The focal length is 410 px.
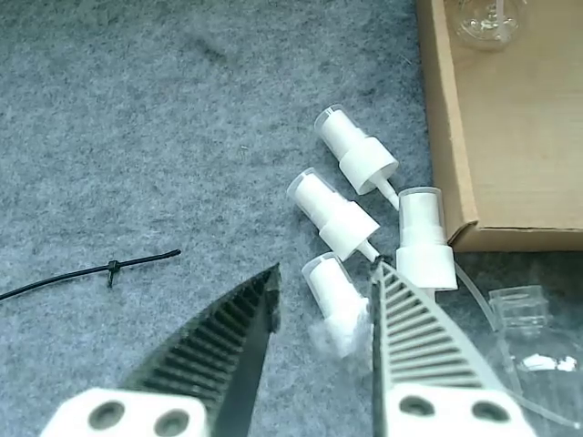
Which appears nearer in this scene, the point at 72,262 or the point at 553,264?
the point at 553,264

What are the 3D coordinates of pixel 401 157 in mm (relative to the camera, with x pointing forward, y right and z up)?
(201, 54, 29)

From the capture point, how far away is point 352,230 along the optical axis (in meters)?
0.173

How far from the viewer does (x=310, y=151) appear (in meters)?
0.209

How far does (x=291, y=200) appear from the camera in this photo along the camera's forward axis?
7.94 inches

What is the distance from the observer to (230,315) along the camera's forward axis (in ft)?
0.363

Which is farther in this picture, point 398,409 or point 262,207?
point 262,207

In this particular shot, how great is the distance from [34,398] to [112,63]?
0.184 m

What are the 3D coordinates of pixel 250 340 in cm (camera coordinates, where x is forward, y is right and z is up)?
(10.7, -1.0, -3.2)

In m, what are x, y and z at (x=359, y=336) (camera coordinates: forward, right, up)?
(0.164, 0.027, -0.047)

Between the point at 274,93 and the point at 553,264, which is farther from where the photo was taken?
the point at 274,93

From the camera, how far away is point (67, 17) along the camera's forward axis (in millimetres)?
260

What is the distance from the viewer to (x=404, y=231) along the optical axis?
16.9 cm

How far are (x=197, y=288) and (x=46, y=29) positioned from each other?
19.9 cm

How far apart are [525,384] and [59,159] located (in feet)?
0.822

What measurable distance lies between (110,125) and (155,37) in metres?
0.060

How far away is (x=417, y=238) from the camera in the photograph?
16.3 centimetres

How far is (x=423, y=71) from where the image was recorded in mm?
209

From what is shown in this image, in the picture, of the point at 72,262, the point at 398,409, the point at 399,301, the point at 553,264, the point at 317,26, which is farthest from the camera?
the point at 317,26

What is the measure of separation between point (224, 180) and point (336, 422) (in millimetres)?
123

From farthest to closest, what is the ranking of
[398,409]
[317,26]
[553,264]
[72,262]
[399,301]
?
[317,26]
[72,262]
[553,264]
[399,301]
[398,409]

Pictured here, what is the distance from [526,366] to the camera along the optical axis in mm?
162

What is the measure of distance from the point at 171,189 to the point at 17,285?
91 millimetres
